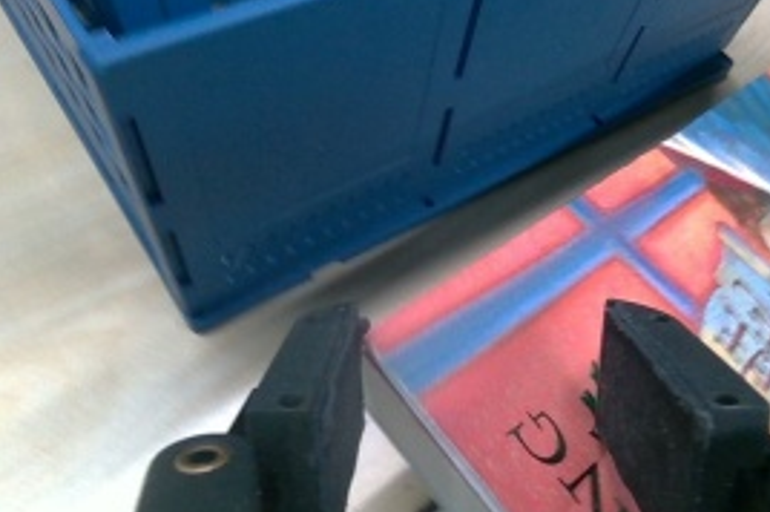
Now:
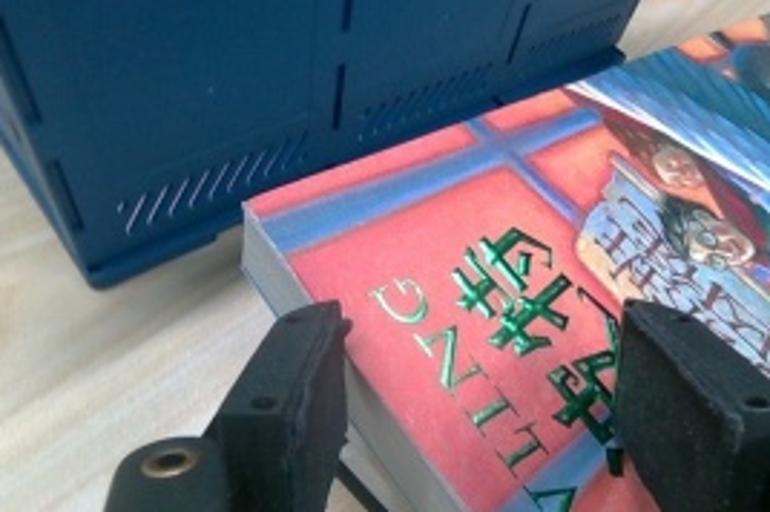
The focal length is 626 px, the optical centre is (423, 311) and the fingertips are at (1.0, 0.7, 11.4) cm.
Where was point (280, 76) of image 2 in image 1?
[388, 127]
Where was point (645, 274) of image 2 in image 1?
[769, 374]
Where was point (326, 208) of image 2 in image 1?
[446, 333]
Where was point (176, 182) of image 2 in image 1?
[278, 232]
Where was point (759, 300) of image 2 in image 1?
out of view
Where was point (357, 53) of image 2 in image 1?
[466, 95]
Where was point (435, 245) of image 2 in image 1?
[561, 366]
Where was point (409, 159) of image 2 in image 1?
[520, 260]
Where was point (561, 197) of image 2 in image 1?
[676, 288]
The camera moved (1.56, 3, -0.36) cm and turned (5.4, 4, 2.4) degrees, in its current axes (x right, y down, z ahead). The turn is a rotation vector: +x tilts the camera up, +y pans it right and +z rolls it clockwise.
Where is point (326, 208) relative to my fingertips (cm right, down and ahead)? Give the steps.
Same point in image 1: (446, 333)
Lens distortion: small
With the camera's turn undone = (446, 333) rotated by (-5.4, -4, -2.4) degrees = (404, 392)
Shift in y = 392 - 208 = 184 px
Pixels from centre = 392 - 311 = 81 px
Depth = (focal length * move down - pixels from centre * move ahead) / shift = (626 * 3 - 81 * (-0.36)) / 184 = (1878 - (-29.16)) / 184 = 1907.16 / 184 = 10.4 cm
Right of the camera = (x - centre x) * depth / focal length = (326 - 423) * 10.4 / 626 = -1.6 cm
Down from the camera = (y - centre y) * depth / focal length = (208 - 311) * 10.4 / 626 = -1.7 cm
From the fingertips = (right, down, depth) - fingertips = (-1.6, -1.7, 10.4) - (1.0, 0.7, 11.4) = (-2.6, -2.4, -1.0) cm
If I closed now, would that point be between the fingertips? no
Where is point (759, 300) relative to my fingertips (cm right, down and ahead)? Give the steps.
Same point in image 1: out of view, so can't triangulate
Depth by eye ≈ 12.4 cm
Right of the camera = (x - centre x) * depth / focal length = (759 - 423) * 12.4 / 626 = 6.7 cm
Down from the camera = (y - centre y) * depth / focal length = (300 - 311) * 12.4 / 626 = -0.2 cm
From the fingertips = (right, down, depth) - fingertips = (6.7, -0.2, 12.4) - (1.0, 0.7, 11.4) = (5.7, -0.9, 1.0) cm
If I closed now, would that point be between the fingertips? no
